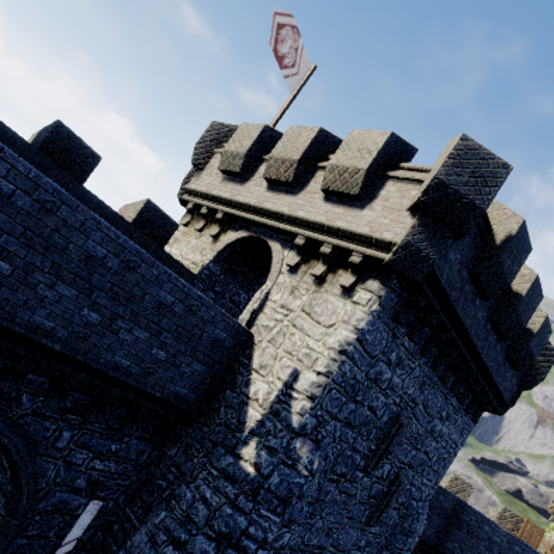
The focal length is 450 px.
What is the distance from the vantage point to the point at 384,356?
11082mm

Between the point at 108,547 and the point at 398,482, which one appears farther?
the point at 398,482

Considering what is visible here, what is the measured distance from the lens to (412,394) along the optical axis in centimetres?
1264

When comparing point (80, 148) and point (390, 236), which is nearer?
point (390, 236)

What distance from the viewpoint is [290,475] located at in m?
9.42

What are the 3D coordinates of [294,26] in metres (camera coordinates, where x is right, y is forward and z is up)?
(0.61, 17.24, 8.76)

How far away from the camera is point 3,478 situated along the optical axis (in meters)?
10.4

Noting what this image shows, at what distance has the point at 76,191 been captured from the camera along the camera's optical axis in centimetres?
1167

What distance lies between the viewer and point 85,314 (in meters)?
8.83

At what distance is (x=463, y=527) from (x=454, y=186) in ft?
58.6

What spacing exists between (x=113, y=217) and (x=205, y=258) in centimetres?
343

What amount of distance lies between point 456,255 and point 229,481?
7465 mm

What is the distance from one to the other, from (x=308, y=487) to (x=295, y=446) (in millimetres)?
962

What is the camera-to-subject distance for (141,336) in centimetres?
975

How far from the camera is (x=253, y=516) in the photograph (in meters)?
9.14

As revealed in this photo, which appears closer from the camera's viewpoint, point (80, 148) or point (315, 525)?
point (315, 525)

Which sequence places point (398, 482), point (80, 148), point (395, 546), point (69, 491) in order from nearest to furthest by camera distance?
1. point (69, 491)
2. point (80, 148)
3. point (398, 482)
4. point (395, 546)

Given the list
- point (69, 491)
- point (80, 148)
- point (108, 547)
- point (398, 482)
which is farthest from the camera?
point (398, 482)

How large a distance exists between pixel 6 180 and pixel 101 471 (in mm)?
7029

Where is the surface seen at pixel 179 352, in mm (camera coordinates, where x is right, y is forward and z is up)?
(-2323, 10499, -1814)

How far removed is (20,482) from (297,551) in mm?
7026

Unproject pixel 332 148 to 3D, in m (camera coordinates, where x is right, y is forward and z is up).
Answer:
(1.64, 14.03, 3.74)

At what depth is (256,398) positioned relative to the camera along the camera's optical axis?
10.8 meters
